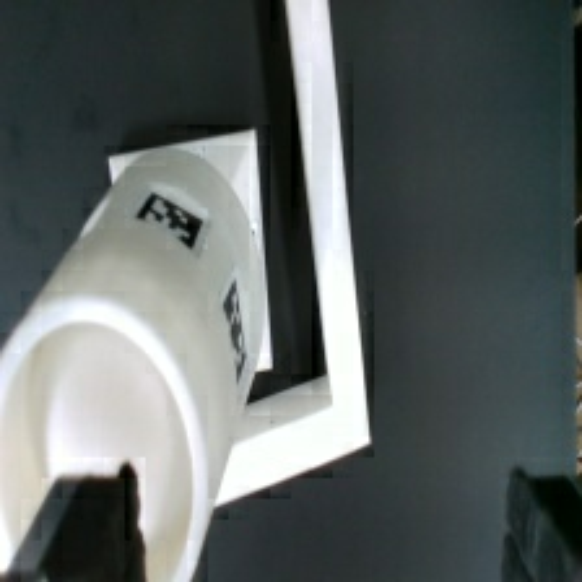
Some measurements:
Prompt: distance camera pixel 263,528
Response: 0.297 meters

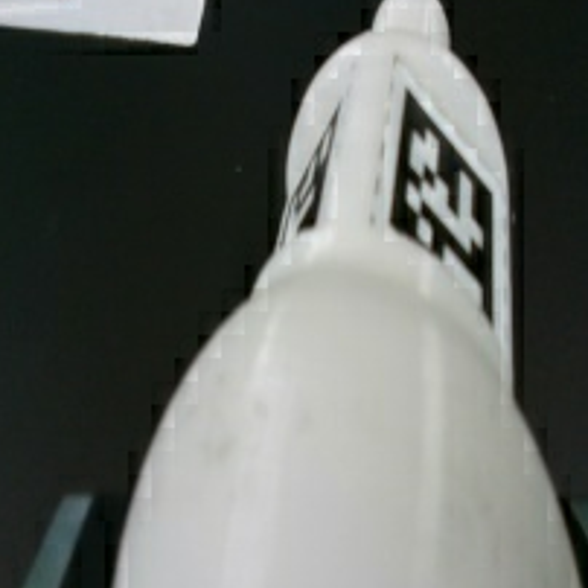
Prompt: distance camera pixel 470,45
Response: 0.143 meters

